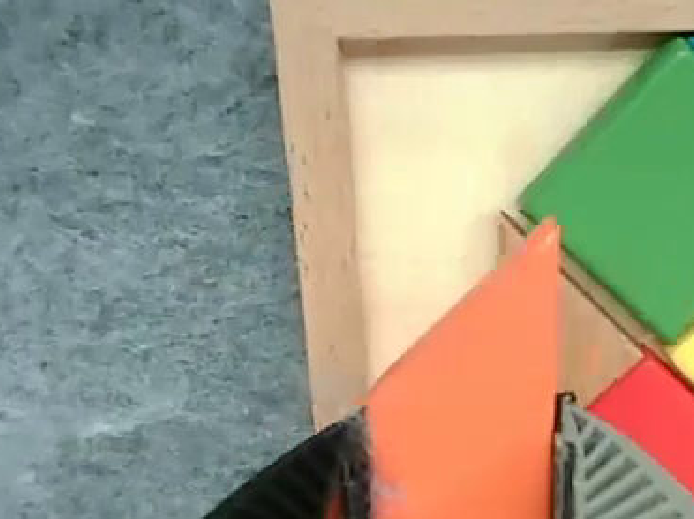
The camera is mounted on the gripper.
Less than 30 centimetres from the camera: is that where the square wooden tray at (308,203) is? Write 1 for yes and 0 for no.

1

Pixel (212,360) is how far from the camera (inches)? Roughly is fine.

6 inches

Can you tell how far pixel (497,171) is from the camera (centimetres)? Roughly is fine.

14 centimetres

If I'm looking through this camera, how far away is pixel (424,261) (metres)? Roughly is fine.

0.15 metres

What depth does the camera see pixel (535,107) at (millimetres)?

137 millimetres

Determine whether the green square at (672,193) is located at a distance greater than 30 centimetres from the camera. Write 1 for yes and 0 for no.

0

